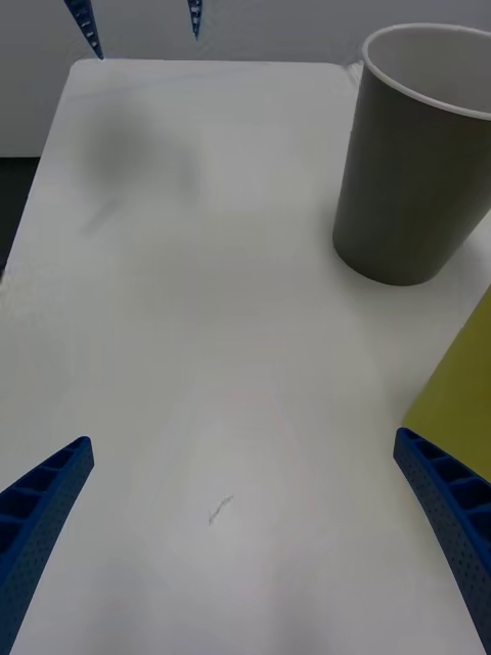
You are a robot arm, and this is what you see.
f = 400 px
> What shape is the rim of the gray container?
The rim is round.
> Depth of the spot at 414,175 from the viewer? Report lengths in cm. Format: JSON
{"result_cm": 38.1}
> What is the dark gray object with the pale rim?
It looks like a paper cup.
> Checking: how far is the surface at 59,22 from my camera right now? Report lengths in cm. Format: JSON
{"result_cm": 138.4}
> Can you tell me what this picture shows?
A gray cup stands on a white tabletop near a partly visible yellow-green object, with blue gripper fingers reaching in from the edges.
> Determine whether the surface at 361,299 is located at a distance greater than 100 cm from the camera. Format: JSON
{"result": false}
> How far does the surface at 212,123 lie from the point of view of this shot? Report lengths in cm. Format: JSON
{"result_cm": 71.7}
